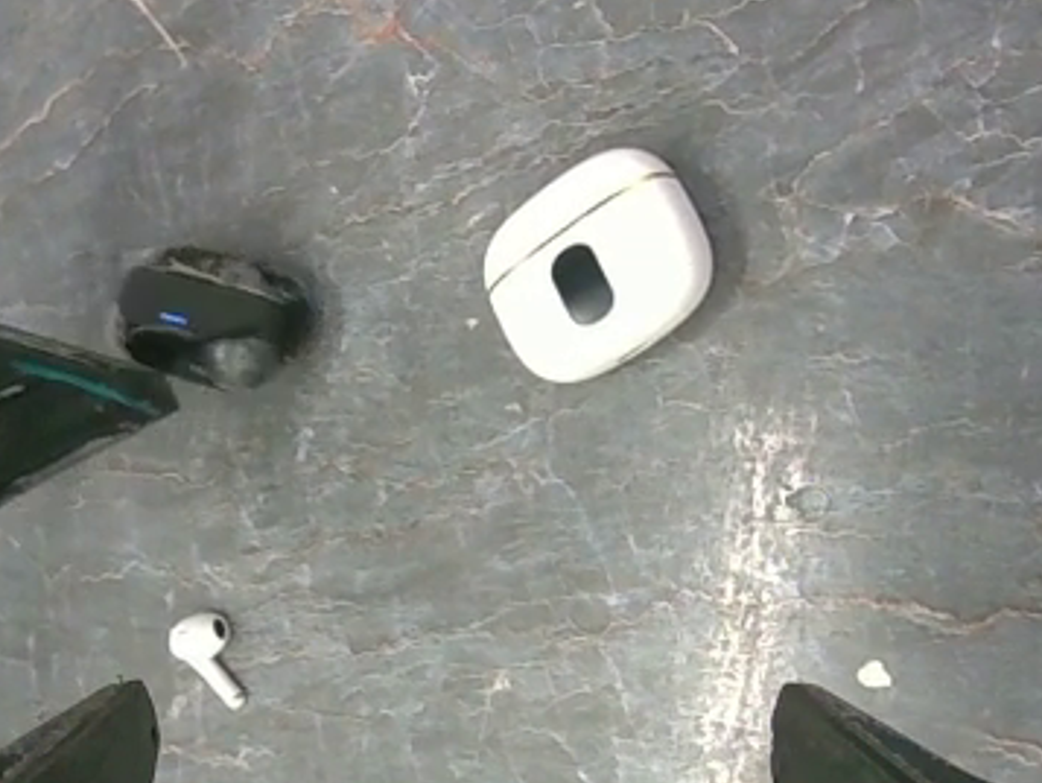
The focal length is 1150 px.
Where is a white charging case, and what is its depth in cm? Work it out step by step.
Position in the image: (593, 270)
Edge pixels: (500, 324), (693, 208)
Size in pixels = √((693 − 500)² + (324 − 208)²) = 225 px
Physical size ≈ 5.2 cm
Depth = focal length × physical size ÷ size in pixels = 1150 × 5.2 ÷ 225 = 26.6 cm
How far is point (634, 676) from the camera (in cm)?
28.6
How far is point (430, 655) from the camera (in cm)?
32.0
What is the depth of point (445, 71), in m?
0.305
